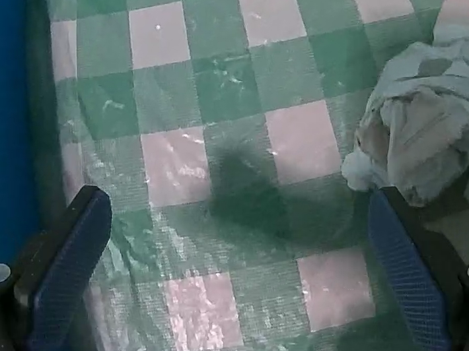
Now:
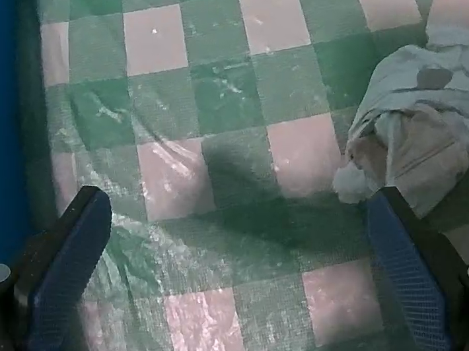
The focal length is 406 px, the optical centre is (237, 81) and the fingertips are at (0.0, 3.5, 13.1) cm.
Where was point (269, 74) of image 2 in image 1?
[267, 65]
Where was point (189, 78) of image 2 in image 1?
[191, 71]
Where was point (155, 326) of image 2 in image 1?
[155, 311]
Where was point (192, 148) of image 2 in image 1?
[194, 137]
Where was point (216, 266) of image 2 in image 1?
[214, 251]
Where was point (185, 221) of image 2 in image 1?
[185, 208]
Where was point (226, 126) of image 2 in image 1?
[226, 115]
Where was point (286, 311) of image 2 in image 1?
[281, 296]
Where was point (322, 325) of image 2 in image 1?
[316, 311]
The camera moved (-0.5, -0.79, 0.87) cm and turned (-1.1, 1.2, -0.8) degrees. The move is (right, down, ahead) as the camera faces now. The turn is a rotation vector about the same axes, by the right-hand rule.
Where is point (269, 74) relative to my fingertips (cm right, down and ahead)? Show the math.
In image 1: (267, 65)
Lens distortion: small
Without the rotation = (267, 65) rotated by (1.1, -1.2, 0.8) degrees = (259, 58)
Shift in y = 58 - 74 = -16 px
Pixels from centre = 58 - 81 = -23 px
Depth = (focal length × move down - pixels from centre × move ahead) / shift = (406 × (-0.79) - (-23) × 0.87) / (-16) = (-320.74 - (-20.01)) / (-16) = -300.73 / (-16) = 18.8 cm
Right of the camera = (x - centre x) × depth / focal length = (269 - 237) × 18.8 / 406 = 1.5 cm
Down from the camera = (y - centre y) × depth / focal length = (74 - 81) × 18.8 / 406 = -0.3 cm
From the fingertips = (right, down, depth) - fingertips = (1.5, -0.3, 18.8) - (0.0, 3.5, 13.1) = (1.5, -3.8, 5.7) cm
Would the fingertips close on that exact spot? no
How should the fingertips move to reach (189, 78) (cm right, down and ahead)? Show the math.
In image 1: (191, 71)
Lens distortion: small
Without the rotation = (191, 71) rotated by (1.1, -1.2, 0.8) degrees = (183, 62)
Shift in y = 62 - 78 = -16 px
Pixels from centre = 62 - 81 = -19 px
Depth = (focal length × move down - pixels from centre × move ahead) / shift = (406 × (-0.79) - (-19) × 0.87) / (-16) = (-320.74 - (-16.53)) / (-16) = -304.21 / (-16) = 19.0 cm
Right of the camera = (x - centre x) × depth / focal length = (189 - 237) × 19.0 / 406 = -2.2 cm
Down from the camera = (y - centre y) × depth / focal length = (78 - 81) × 19.0 / 406 = -0.1 cm
From the fingertips = (right, down, depth) - fingertips = (-2.2, -0.1, 19.0) - (0.0, 3.5, 13.1) = (-2.2, -3.6, 5.9) cm
Would the fingertips close on that exact spot? no
